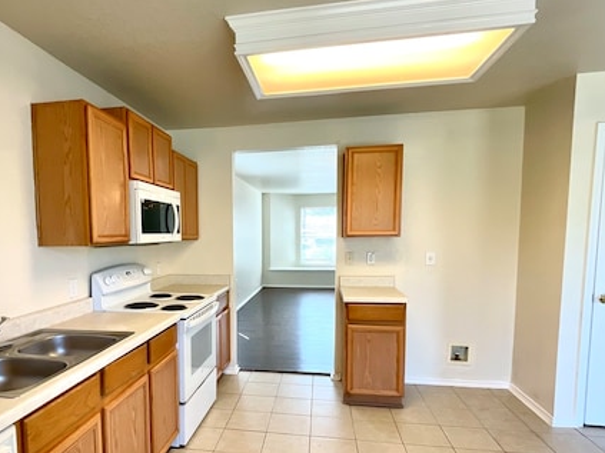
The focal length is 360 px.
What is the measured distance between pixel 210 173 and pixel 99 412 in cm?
255

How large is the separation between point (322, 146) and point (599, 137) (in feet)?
6.37

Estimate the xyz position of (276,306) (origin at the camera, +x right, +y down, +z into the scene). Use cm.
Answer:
(-55, 160, 687)

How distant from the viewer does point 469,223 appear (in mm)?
3394

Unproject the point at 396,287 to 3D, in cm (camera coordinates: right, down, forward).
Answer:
(83, 59, 340)

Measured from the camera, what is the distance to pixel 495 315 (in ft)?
11.0

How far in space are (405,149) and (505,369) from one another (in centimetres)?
216

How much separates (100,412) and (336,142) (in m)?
2.82

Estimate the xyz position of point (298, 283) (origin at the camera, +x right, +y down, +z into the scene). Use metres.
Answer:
(-0.19, 1.54, 9.27)

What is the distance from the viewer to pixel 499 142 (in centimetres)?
338

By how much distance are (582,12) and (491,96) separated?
1.07 m

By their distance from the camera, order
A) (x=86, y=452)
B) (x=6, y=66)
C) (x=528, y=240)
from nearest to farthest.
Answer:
(x=86, y=452)
(x=6, y=66)
(x=528, y=240)

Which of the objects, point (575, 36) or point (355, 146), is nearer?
point (575, 36)

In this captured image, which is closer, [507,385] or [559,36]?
[559,36]

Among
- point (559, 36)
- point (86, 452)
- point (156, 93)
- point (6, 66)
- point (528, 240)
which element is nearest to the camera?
point (86, 452)

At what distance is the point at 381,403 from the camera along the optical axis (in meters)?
2.91

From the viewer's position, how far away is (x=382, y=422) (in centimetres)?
265

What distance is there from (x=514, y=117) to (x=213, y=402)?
11.3 feet

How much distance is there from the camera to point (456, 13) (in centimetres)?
181

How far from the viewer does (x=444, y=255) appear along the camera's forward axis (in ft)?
11.2

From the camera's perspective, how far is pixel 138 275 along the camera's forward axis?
2680mm

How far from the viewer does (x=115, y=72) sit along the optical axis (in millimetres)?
2311
